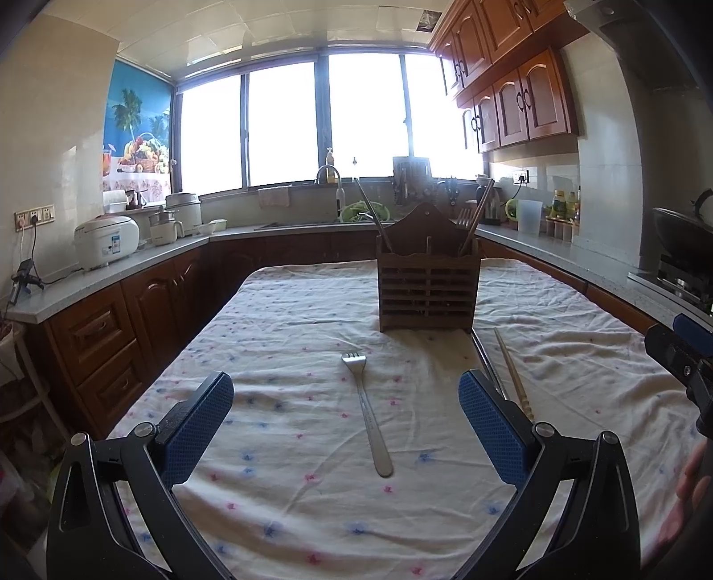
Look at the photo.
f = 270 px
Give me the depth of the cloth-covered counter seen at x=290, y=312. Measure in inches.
18.8
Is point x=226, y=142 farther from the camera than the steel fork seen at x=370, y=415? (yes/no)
Yes.
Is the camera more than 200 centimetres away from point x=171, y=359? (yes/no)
No.
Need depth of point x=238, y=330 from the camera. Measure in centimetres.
42.0
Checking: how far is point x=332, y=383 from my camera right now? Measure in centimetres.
29.1
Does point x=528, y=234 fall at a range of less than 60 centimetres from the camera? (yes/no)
No.
